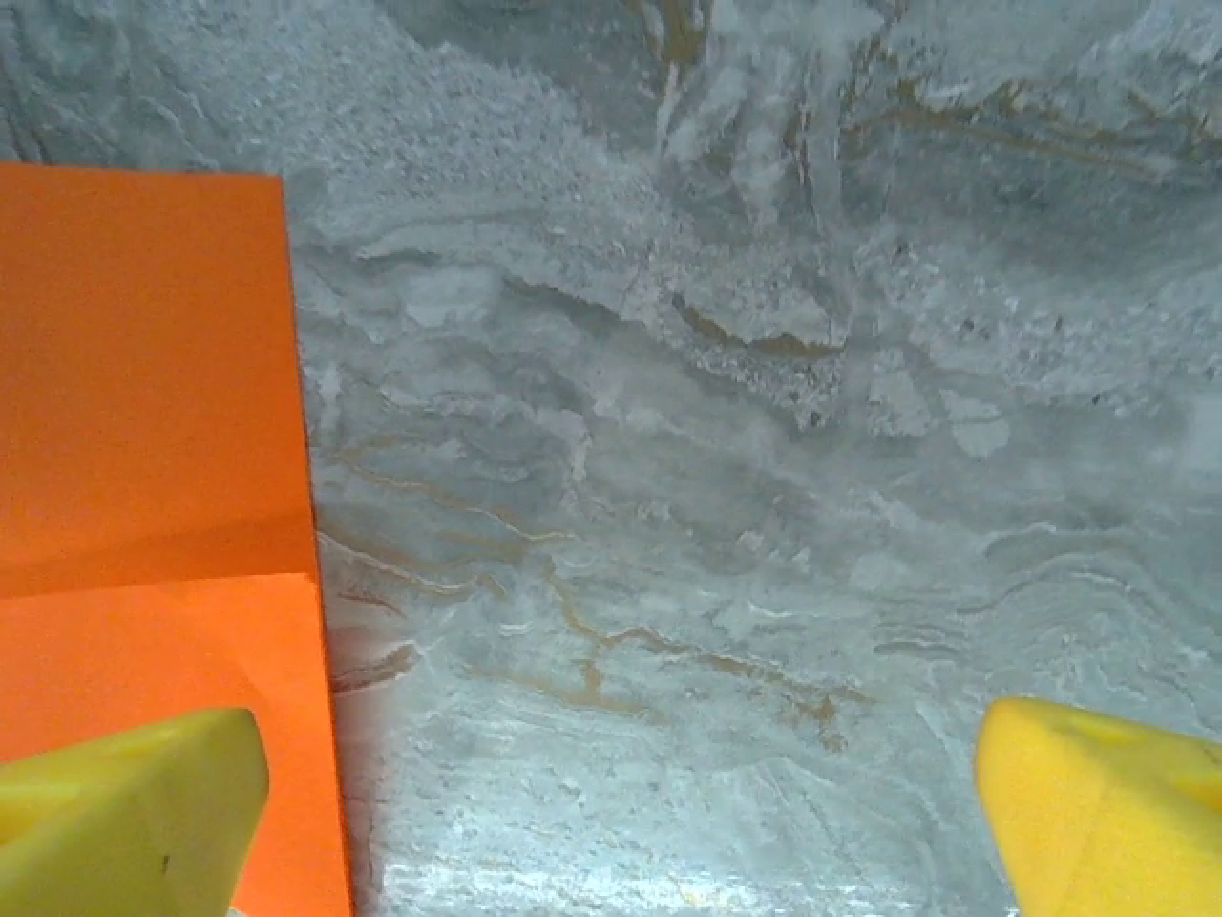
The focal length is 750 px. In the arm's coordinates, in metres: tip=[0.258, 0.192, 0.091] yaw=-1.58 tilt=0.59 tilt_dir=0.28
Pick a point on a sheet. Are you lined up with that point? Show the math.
Sheet: pixel (144, 383)
Where the gripper would land: (682, 655)
Gap right in the picture ≈ -0.120 m
Gap up in the picture ≈ 0.064 m
Picture right, in the arm's axes = (cos(yaw), sin(yaw)) = (cos(-1.58), sin(-1.58)) = (-0.009, -1.000)
Picture up, in the arm's axes = (-sin(yaw), cos(yaw)) = (1.000, -0.009)
Move = gap right × picture right + gap up × picture up = -0.120 × (-0.009, -1.000) + 0.064 × (1.000, -0.009) = (0.065, 0.119) m
Goal = tip + move = (0.258, 0.192) + (0.065, 0.119) = (0.323, 0.311) m
Distance to move = √(0.065² + 0.119²) = 0.136 m
Lined up (within 0.02 m)? 0.136 ≥ 0.02, so no
